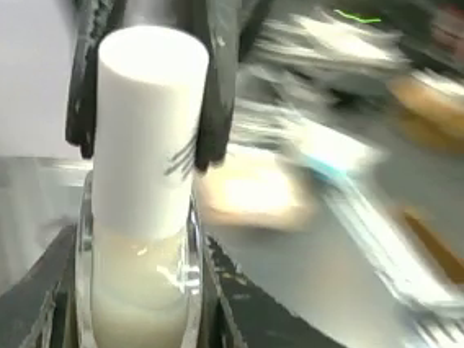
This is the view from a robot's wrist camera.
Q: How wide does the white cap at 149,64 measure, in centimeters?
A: 1.5 cm
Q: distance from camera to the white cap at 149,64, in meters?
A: 0.093 m
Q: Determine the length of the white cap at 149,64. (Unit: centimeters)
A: 3.4 cm
